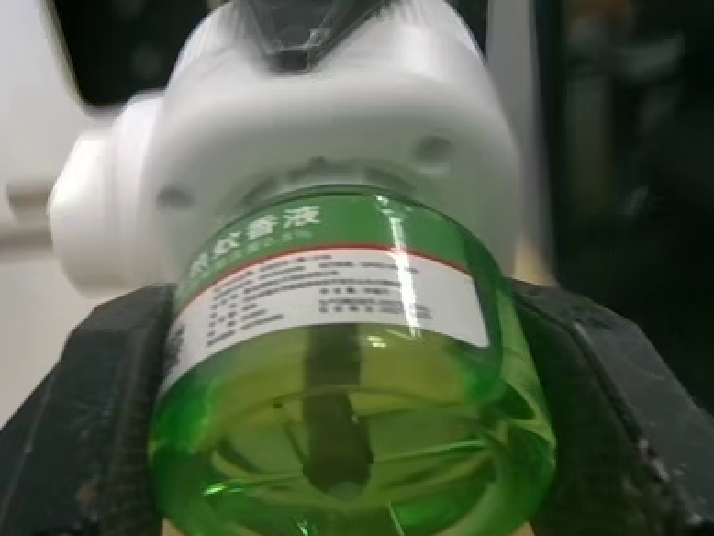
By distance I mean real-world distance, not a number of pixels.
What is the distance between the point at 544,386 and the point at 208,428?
35mm

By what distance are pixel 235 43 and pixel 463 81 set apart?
0.03 metres

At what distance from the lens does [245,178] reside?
0.305 feet

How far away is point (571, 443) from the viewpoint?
7.4 cm

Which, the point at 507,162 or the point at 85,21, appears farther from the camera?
the point at 85,21

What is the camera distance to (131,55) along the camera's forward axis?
0.594ft

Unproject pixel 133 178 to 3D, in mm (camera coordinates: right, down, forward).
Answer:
(-33, -13, 104)

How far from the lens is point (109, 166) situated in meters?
0.11

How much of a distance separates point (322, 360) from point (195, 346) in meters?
0.01

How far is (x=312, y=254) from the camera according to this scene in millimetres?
72

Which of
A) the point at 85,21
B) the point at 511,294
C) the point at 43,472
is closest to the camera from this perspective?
the point at 43,472

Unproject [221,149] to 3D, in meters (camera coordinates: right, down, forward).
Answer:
(-0.017, -0.015, 0.090)

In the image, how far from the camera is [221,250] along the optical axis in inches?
3.06

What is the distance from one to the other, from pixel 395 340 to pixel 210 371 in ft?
0.06

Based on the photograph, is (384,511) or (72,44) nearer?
(384,511)

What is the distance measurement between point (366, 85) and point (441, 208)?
0.02 m

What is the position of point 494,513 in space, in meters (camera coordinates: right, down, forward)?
(0.014, 0.026, 0.079)

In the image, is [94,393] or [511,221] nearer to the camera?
[94,393]

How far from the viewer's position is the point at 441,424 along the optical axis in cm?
7.0

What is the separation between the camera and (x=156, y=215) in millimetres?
97

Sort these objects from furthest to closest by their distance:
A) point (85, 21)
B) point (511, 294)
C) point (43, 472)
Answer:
point (85, 21) → point (511, 294) → point (43, 472)

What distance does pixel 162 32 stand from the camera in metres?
0.18
